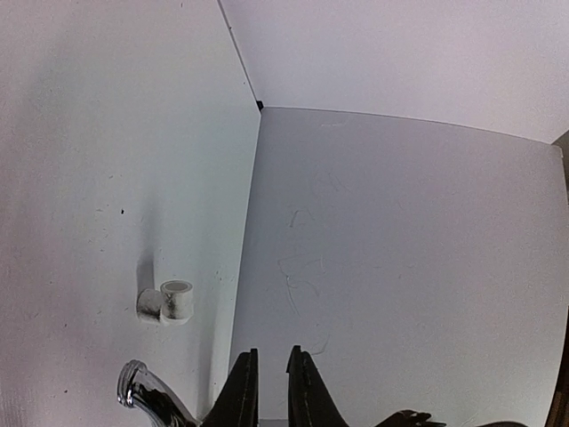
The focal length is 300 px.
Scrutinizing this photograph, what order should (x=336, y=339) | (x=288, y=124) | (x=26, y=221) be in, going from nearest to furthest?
1. (x=26, y=221)
2. (x=336, y=339)
3. (x=288, y=124)

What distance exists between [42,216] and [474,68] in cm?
74.2

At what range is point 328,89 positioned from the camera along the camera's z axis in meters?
0.70

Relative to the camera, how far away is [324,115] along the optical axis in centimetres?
78.9

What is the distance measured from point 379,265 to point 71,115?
0.67m

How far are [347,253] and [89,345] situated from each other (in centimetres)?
59.2

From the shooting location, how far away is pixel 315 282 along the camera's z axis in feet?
2.27

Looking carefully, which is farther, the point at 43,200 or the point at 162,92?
the point at 162,92

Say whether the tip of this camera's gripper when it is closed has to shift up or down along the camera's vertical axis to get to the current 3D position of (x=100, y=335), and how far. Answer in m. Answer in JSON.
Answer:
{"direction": "down", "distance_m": 0.062}

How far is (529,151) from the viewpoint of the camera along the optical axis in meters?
0.69

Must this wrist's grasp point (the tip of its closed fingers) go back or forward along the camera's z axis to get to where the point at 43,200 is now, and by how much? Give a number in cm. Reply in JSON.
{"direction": "forward", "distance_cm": 6.7}

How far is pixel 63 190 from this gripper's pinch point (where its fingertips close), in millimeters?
187

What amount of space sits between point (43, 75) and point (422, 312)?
2.581 ft

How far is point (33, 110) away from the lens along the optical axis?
0.14m

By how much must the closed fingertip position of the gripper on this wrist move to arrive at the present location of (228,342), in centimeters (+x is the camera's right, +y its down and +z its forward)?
(-11.1, 24.9, 53.6)

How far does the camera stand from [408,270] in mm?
673

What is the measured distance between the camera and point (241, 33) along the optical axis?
1.745ft

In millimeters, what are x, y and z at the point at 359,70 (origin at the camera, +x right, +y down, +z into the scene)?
(183, -305, 609)

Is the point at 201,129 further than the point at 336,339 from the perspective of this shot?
No

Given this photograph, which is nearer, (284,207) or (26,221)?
(26,221)

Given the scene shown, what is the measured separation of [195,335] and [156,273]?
0.18 m

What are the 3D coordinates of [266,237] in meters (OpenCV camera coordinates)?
(-0.026, 0.069, 0.725)

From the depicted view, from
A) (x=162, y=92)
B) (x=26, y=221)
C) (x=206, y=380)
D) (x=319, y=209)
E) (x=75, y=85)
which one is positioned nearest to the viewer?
(x=26, y=221)

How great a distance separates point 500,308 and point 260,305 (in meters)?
0.63

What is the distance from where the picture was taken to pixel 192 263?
16.65 inches

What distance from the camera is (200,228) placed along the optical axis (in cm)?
44.8

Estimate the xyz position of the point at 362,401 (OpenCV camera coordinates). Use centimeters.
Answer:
(20.5, 46.6, 60.9)
